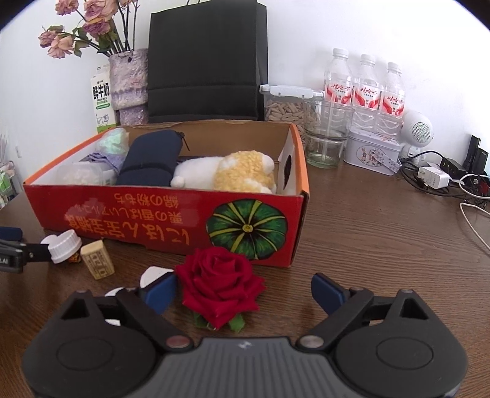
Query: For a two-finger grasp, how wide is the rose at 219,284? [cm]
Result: 5
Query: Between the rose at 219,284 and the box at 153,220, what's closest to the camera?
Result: rose
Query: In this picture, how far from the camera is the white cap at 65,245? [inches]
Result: 7
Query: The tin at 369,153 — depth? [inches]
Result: 14
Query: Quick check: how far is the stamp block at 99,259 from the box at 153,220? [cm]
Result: 6
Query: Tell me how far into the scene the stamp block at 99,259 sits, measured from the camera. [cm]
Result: 16
